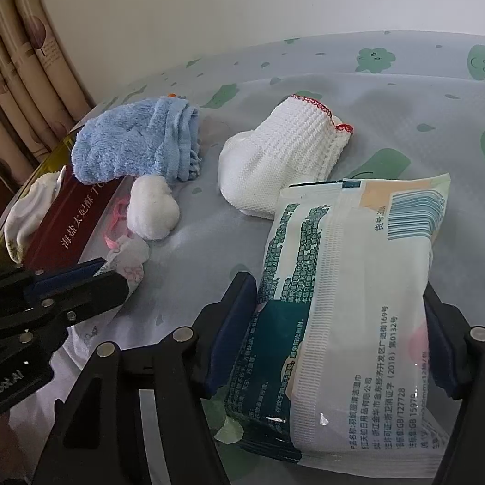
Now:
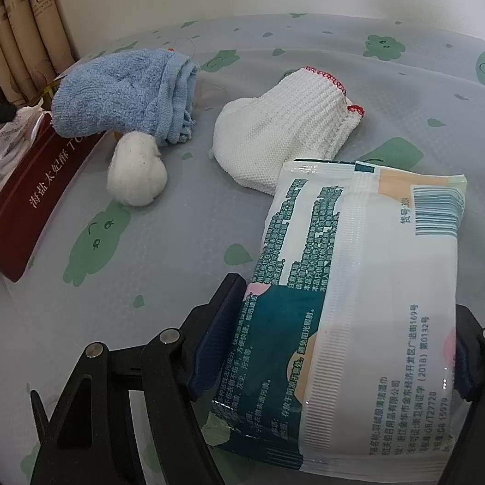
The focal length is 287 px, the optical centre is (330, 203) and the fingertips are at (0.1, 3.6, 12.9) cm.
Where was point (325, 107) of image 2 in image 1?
[312, 132]
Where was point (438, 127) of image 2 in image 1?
[427, 131]
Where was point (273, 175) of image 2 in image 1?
[272, 202]
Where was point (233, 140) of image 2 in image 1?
[234, 174]
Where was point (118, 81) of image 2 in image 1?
[127, 131]
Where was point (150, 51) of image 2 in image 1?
[152, 100]
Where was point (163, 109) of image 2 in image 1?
[170, 152]
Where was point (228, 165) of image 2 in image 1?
[231, 197]
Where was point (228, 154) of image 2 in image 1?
[231, 187]
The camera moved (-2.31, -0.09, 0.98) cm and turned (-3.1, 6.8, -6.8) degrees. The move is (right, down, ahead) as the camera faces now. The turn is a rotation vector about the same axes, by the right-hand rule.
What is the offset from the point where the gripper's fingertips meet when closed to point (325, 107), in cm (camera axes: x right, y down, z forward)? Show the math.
In image 1: (312, 132)
Lens distortion: small
With the camera's turn undone = (312, 132) rotated by (3.1, -6.8, 6.8) degrees = (287, 111)
Shift in x = 287 - 325 = -38 px
Pixels from centre = 287 - 330 = -43 px
Depth = (focal length × move right - pixels from centre × move ahead) / shift = (287 × (-2.31) - (-43) × 0.98) / (-38) = (-662.97 - (-42.14)) / (-38) = -620.83 / (-38) = 16.3 cm
Right of the camera ≈ -0.3 cm
Down from the camera ≈ -5.7 cm
From the fingertips = (right, down, depth) - fingertips = (-0.3, -5.7, 16.3) - (0.1, 3.6, 12.9) = (-0.4, -9.3, 3.4) cm
Is that point where the fingertips would close? no
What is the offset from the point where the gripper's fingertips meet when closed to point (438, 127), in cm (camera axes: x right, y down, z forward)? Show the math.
In image 1: (427, 131)
Lens distortion: large, but it mostly cancels out here
With the camera's turn undone = (427, 131) rotated by (3.1, -6.8, 6.8) degrees = (400, 127)
Shift in x = 400 - 438 = -38 px
Pixels from centre = 400 - 330 = 70 px
Depth = (focal length × move right - pixels from centre × move ahead) / shift = (287 × (-2.31) - 70 × 0.98) / (-38) = (-662.97 - 68.6) / (-38) = -731.57 / (-38) = 19.3 cm
Right of the camera ≈ 7.8 cm
Down from the camera ≈ -5.6 cm
From the fingertips = (right, down, depth) - fingertips = (7.8, -5.6, 19.3) - (0.1, 3.6, 12.9) = (7.7, -9.2, 6.4) cm
Is that point where the fingertips would close? no
